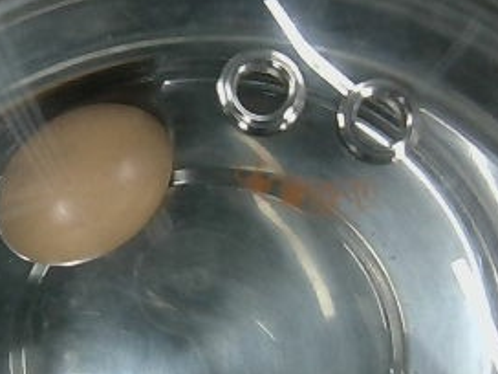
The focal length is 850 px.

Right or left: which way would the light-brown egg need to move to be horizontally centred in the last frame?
Right.
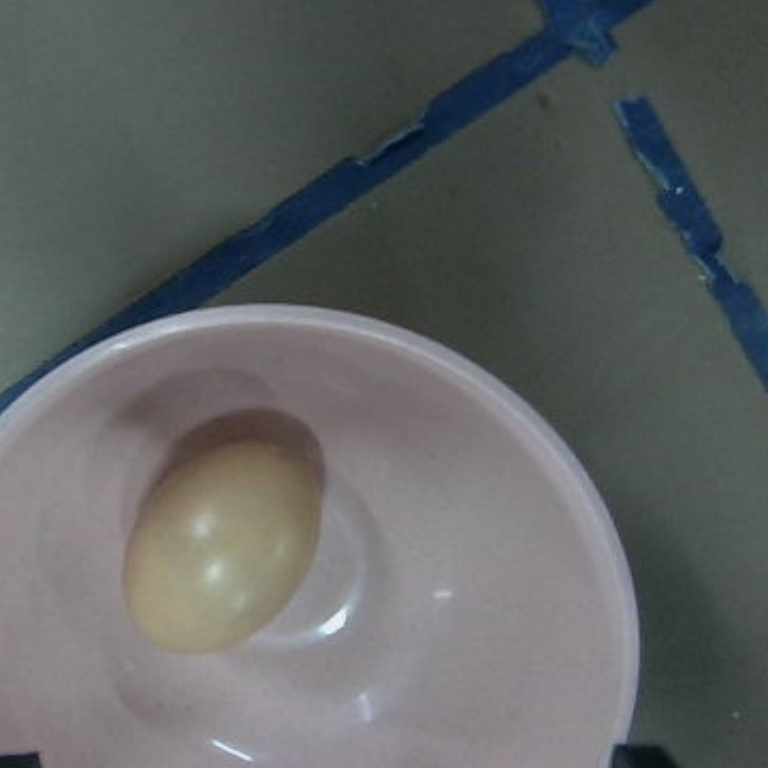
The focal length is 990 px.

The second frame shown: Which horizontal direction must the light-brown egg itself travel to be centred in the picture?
Right.
